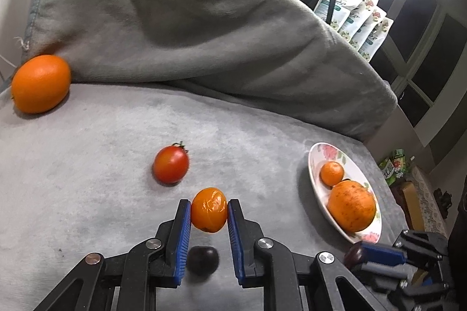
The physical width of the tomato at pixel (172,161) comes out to 33 millimetres.
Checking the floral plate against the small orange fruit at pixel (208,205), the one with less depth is the small orange fruit.
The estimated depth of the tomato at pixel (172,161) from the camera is 168 millimetres.
